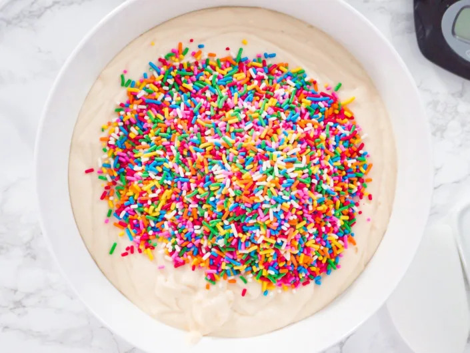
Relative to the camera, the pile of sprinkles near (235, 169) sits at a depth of 14.2 in.
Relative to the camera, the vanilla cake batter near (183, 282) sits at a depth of 14.7 in.
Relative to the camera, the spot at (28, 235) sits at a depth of 16.2 in.
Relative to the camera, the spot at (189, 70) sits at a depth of 14.7 in.
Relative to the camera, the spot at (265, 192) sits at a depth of 14.2 in.
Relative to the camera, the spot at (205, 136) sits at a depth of 14.4 in.
